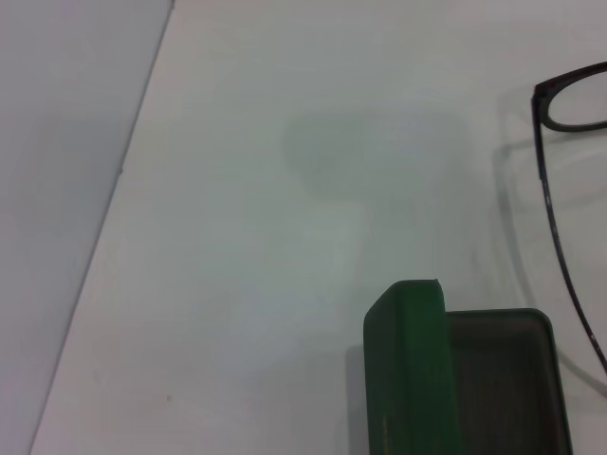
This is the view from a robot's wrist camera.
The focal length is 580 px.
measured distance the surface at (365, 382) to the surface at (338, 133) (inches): 6
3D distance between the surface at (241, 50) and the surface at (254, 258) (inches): 6
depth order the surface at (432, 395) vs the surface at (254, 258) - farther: surface at (254, 258)
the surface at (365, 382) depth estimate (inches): 10
